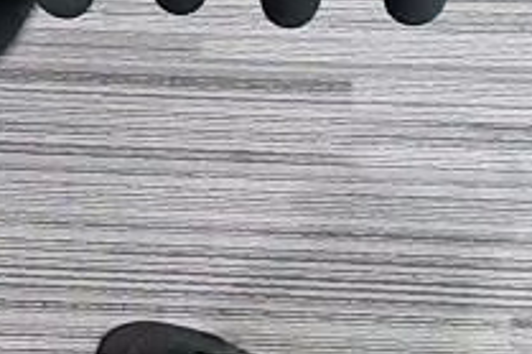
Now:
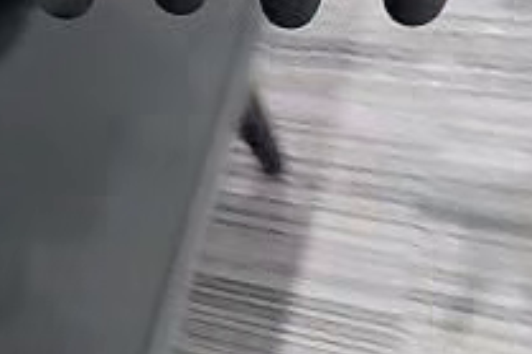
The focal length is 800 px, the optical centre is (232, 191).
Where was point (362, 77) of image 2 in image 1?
out of view
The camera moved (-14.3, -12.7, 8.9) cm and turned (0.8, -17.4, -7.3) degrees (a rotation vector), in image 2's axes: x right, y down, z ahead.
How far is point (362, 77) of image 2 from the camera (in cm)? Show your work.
Same point in image 1: out of view, so can't triangulate
Depth by eye ≈ 69.8 cm
